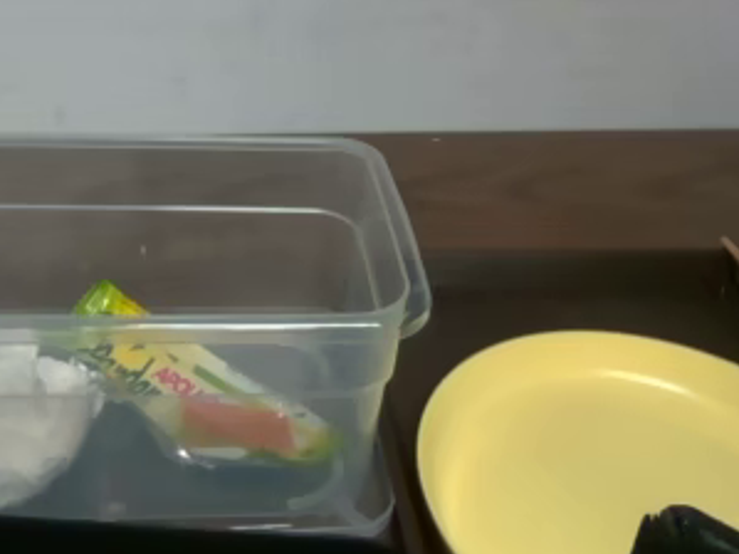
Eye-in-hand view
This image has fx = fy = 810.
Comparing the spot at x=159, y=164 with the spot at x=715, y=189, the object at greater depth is the spot at x=715, y=189.
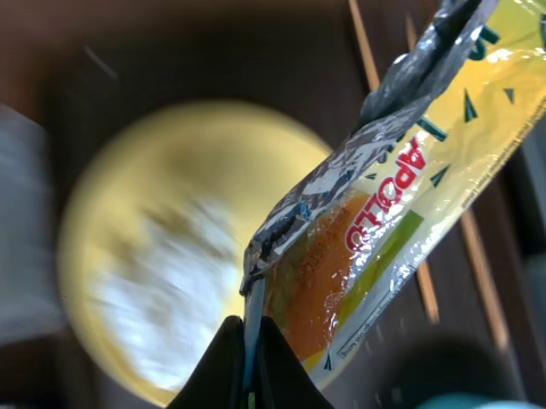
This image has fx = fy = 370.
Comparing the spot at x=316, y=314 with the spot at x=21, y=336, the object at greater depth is the spot at x=21, y=336.
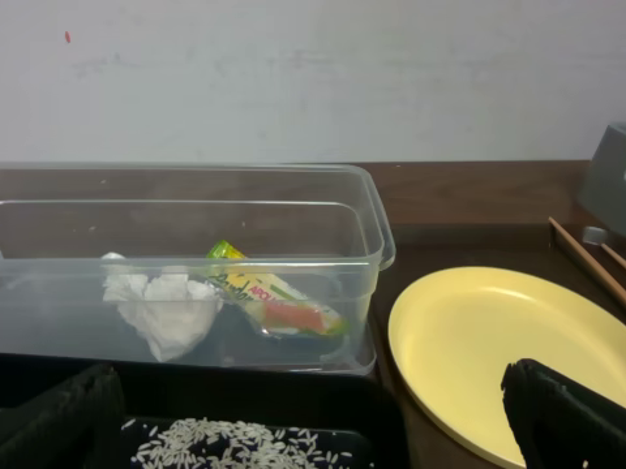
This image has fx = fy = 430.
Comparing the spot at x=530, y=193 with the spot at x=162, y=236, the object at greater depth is the spot at x=530, y=193.
